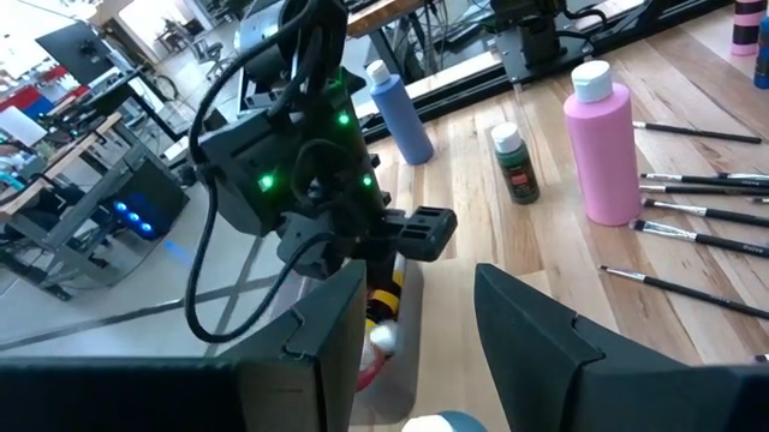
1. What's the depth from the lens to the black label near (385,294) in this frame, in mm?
372
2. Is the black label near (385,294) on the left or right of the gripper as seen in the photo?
left
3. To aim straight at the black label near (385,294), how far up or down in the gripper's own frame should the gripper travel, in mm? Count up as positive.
-139
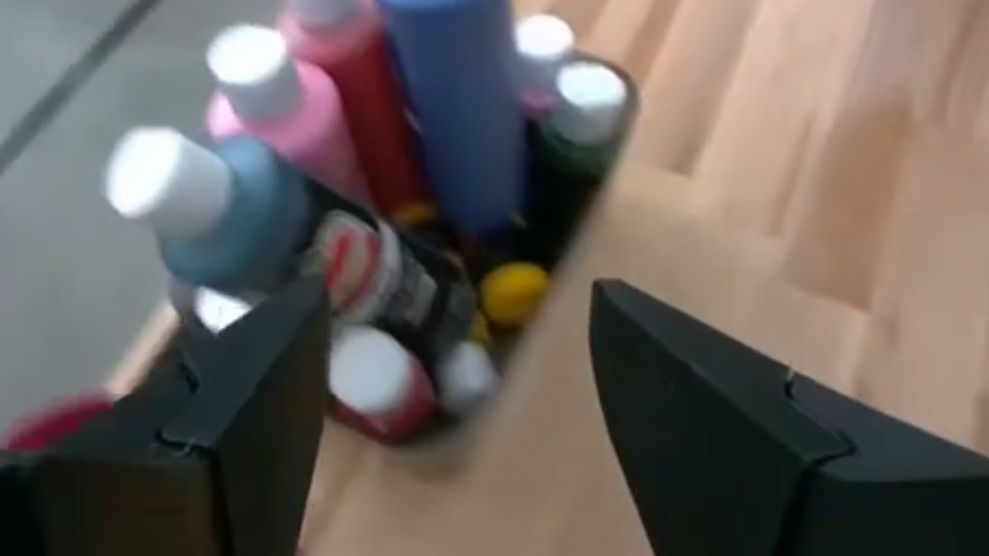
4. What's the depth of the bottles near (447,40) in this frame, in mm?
244
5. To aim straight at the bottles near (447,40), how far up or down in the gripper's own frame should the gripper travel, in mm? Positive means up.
23
